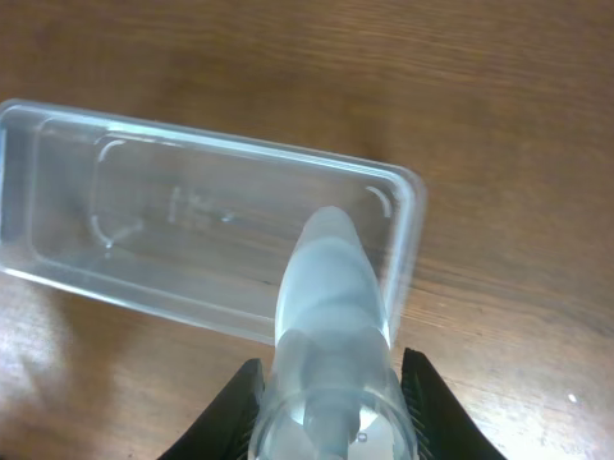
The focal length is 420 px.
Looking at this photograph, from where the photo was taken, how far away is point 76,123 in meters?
0.325

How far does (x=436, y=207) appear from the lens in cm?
34.7

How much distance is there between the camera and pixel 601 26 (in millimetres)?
308

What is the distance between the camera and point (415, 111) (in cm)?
34.3

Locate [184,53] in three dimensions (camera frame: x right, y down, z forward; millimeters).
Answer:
(-111, -162, 380)

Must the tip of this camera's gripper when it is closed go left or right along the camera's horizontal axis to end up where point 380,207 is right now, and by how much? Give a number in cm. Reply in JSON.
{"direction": "right", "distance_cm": 6.2}

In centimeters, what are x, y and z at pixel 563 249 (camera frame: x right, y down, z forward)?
(20.8, 1.6, 32.9)

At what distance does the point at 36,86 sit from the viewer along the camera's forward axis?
41.6cm

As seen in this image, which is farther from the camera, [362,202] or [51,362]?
[51,362]

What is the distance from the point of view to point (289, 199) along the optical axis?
37.2 centimetres

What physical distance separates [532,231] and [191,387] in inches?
13.69

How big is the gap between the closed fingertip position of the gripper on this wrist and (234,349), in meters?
0.324

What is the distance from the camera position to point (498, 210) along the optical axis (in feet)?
1.106

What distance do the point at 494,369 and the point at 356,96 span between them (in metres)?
0.262

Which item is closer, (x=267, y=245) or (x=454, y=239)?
(x=454, y=239)

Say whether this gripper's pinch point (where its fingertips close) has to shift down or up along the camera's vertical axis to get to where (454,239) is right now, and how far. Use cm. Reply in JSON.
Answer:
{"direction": "up", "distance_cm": 2.6}

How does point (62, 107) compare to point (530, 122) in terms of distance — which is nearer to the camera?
point (530, 122)

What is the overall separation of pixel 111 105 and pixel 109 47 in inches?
2.12

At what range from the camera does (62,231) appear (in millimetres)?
427

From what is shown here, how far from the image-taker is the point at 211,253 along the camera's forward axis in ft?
1.293

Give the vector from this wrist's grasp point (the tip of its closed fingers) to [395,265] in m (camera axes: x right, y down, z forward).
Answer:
(0.076, -0.004, 0.264)

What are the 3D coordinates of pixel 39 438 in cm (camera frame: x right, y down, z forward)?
(-29.6, 23.2, 46.2)

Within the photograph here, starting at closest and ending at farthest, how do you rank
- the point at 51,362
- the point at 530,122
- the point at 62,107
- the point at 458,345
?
the point at 530,122
the point at 458,345
the point at 62,107
the point at 51,362

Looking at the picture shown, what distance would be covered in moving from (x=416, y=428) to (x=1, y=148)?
0.495 m

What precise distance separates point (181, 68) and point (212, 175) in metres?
0.103

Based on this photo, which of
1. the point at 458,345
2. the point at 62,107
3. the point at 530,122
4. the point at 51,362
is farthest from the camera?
the point at 51,362

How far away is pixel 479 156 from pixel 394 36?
12.1cm
